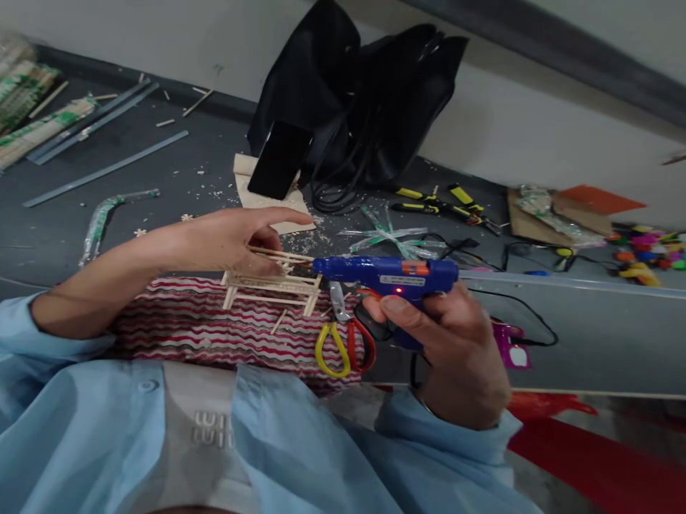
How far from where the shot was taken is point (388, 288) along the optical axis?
0.663ft

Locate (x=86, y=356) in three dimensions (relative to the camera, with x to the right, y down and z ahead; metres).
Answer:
(-0.242, 0.131, 0.153)

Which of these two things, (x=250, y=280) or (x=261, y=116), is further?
(x=261, y=116)

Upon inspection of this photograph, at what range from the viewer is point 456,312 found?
20.1 cm

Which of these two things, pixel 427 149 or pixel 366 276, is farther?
pixel 427 149

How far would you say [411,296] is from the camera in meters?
0.201

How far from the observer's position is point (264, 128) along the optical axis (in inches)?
13.77

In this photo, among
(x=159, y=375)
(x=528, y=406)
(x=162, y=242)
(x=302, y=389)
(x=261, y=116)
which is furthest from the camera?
(x=528, y=406)

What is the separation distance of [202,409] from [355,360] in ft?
0.852

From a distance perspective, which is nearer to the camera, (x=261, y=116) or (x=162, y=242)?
(x=162, y=242)

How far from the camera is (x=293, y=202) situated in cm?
40.7

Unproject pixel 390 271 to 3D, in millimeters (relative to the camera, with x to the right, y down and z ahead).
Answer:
(32, 14, 192)

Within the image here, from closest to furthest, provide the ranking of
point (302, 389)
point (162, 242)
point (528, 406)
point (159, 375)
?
point (162, 242) < point (159, 375) < point (302, 389) < point (528, 406)

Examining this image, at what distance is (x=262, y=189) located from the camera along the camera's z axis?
371 mm

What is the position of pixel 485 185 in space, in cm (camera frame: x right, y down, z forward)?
(34.5, -24.9, 75.0)

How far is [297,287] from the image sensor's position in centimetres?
23.1

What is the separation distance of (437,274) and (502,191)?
0.718 m

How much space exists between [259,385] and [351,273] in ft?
0.582

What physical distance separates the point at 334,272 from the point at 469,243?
0.491 metres

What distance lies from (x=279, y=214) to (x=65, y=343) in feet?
0.809

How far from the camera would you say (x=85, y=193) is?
0.231 m

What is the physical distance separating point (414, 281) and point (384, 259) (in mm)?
29

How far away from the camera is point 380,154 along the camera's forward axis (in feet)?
1.488
